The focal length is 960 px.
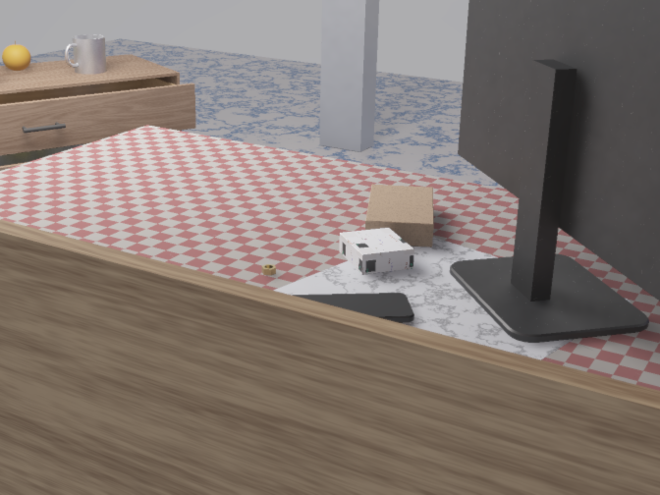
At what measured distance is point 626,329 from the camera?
1059 mm

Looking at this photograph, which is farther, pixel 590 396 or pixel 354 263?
pixel 354 263

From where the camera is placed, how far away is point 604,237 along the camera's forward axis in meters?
0.995

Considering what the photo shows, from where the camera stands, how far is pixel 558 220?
108.4 centimetres

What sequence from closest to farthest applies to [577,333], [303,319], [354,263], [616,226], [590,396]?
[590,396], [303,319], [616,226], [577,333], [354,263]

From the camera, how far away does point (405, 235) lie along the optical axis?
1294 mm

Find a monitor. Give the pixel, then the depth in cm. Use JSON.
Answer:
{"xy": [602, 152], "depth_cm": 98.7}

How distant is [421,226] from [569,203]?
0.266 meters

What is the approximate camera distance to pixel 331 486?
64.5 cm

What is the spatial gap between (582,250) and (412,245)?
231 millimetres

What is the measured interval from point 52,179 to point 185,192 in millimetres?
228

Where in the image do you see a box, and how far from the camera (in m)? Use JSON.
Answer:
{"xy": [403, 212], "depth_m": 1.325}

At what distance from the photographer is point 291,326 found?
2.033 ft

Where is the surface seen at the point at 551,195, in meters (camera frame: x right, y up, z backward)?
(0.247, 0.058, -1.070)

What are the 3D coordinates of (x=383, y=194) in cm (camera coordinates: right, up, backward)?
(7.8, 7.7, -139.6)

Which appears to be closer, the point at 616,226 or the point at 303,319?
the point at 303,319

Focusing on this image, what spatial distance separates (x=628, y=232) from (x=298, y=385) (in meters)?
0.461

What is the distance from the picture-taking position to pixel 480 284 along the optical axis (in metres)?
1.158

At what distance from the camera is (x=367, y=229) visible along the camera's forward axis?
129.6 centimetres
